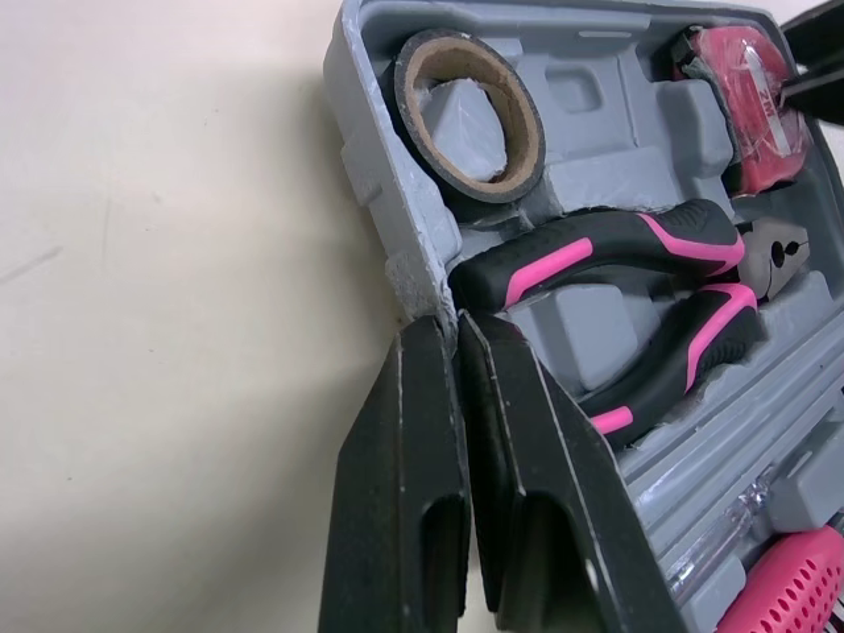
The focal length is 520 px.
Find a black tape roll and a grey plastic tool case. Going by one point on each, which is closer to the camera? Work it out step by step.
Black tape roll: pixel (526, 139), depth ≈ 11.9 cm
Grey plastic tool case: pixel (599, 106), depth ≈ 15.8 cm
Compare the depths: 11.9 < 15.8
Closer to the camera: black tape roll
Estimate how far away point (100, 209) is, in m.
0.10
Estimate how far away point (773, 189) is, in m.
0.20
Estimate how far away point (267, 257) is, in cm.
11.3
